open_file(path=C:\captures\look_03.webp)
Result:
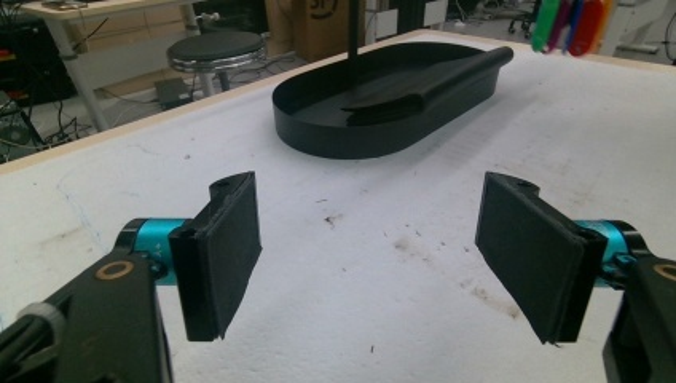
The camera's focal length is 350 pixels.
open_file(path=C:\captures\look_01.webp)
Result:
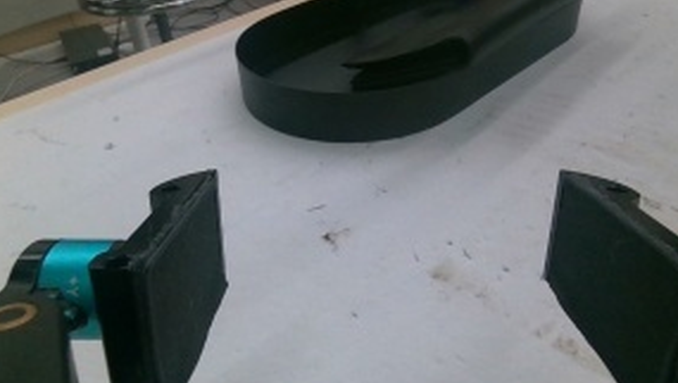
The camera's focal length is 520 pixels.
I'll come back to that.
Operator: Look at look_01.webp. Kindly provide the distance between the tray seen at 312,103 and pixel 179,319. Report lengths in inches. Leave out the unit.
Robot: 8.1
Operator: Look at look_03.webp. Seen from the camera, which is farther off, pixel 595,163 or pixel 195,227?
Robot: pixel 595,163
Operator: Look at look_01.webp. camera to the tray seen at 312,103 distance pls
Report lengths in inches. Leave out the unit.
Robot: 10.8
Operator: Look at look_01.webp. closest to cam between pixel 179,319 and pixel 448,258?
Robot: pixel 179,319
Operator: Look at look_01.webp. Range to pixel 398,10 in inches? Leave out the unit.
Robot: 17.5
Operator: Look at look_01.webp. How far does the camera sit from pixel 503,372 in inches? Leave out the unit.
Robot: 6.7
